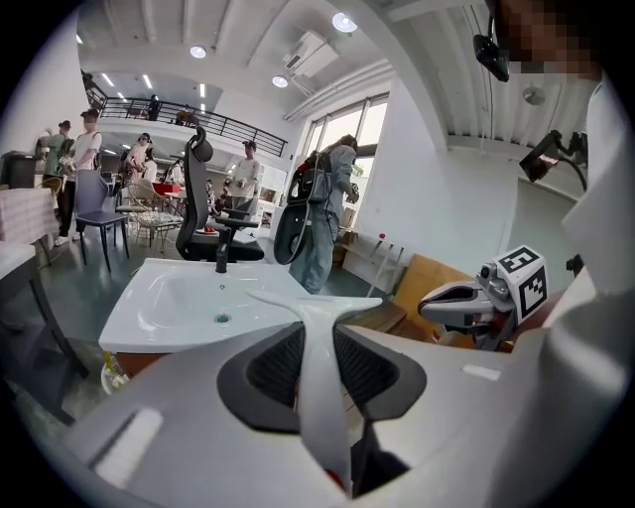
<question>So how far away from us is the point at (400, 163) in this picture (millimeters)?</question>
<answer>2222 millimeters</answer>
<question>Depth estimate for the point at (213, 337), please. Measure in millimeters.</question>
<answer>274 millimeters</answer>
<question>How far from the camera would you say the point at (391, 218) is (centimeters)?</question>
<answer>235.4 centimeters</answer>
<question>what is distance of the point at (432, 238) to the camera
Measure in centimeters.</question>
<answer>186.1 centimeters</answer>
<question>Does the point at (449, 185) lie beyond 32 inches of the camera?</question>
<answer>Yes</answer>
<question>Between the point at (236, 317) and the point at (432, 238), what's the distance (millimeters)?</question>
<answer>2450 millimeters</answer>
